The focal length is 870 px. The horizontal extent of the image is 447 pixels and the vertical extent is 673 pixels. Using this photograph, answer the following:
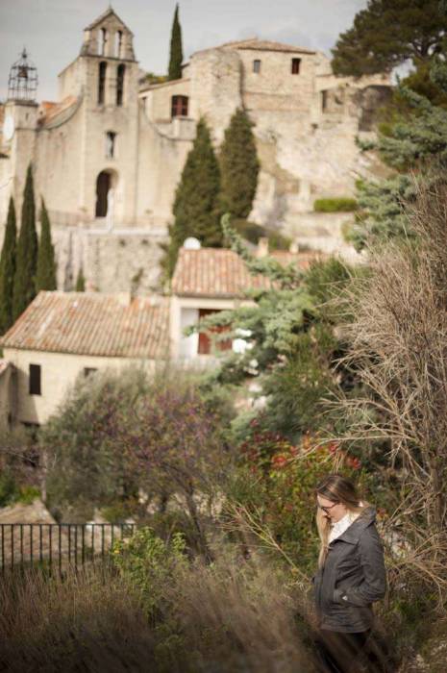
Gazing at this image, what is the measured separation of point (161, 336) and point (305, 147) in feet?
95.6

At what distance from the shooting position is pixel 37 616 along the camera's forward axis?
677 centimetres

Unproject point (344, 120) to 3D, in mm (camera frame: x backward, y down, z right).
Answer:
(-50875, -12630, 7089)

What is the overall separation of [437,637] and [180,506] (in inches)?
257

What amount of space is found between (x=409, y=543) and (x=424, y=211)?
3245 mm

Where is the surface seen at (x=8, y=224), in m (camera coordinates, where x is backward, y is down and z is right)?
(-36.81, -4.74, -9.12)

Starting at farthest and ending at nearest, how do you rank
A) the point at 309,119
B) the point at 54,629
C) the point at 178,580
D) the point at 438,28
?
the point at 309,119 → the point at 438,28 → the point at 178,580 → the point at 54,629

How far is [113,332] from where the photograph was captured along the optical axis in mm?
24453

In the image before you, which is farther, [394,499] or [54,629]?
[394,499]

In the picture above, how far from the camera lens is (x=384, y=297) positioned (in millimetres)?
8125

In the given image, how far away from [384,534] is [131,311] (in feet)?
57.8

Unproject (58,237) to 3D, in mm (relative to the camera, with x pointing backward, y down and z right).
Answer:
(-39375, -4463, -7489)

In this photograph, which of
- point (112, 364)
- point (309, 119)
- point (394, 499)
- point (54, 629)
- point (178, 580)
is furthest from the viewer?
point (309, 119)

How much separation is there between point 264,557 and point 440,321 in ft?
10.4

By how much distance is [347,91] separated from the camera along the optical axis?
51812mm

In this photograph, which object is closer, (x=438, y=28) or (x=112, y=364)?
(x=112, y=364)

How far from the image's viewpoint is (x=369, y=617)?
5.22m

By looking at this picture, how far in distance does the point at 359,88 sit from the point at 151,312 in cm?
3217

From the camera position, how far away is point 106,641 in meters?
5.97

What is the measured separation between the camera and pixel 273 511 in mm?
10102

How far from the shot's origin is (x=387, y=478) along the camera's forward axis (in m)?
10.2

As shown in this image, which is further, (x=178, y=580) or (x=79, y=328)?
(x=79, y=328)

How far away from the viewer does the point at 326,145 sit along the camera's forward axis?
166 feet
